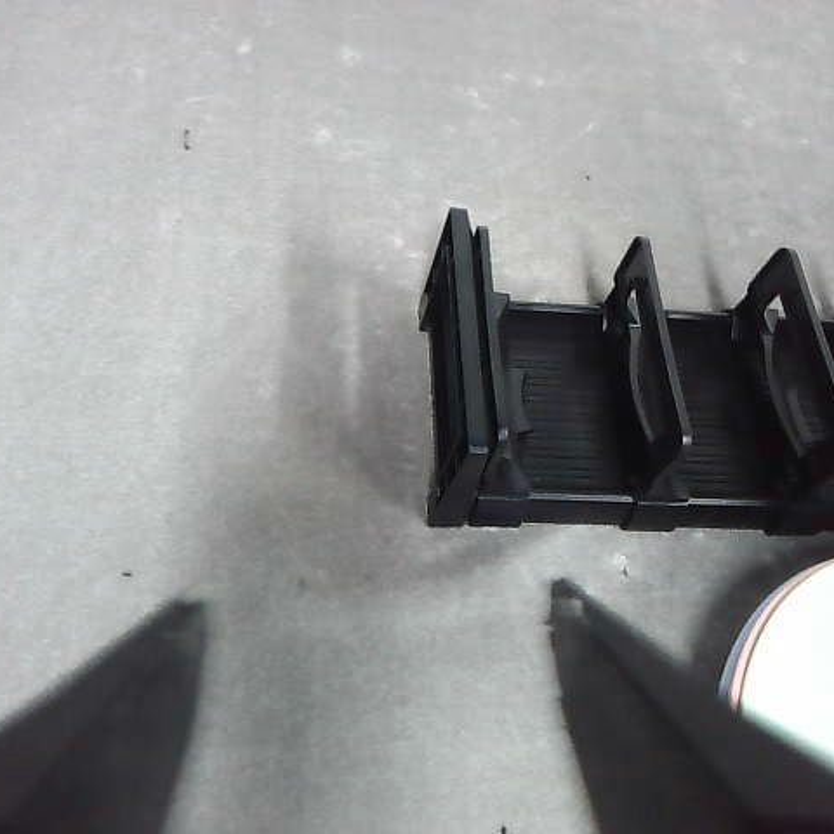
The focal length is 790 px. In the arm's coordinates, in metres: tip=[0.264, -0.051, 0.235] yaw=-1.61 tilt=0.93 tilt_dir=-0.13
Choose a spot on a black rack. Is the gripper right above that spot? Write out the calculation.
Black rack: pixel (758, 416)
Spot straight below the gripper: (319, 795)
Gap right in the picture ~ 0.205 m
Gap up in the picture ~ 0.164 m
Picture right, in the arm's axes = (cos(yaw), sin(yaw)) = (cos(-1.61), sin(-1.61)) = (-0.039, -0.999)
Picture up, in the arm's axes = (-sin(yaw), cos(yaw)) = (0.999, -0.039)
Move = gap right * picture right + gap up * picture up = 0.205 * (-0.039, -0.999) + 0.164 * (0.999, -0.039) = (0.156, -0.211) m
New position = tip + move = (0.264, -0.051) + (0.156, -0.211) = (0.420, -0.262) m
Length of the move = sqrt(0.156**2 + (-0.211)**2) = 0.262 m
Lined up (within 0.02 m)? 0.262 >= 0.02, so no
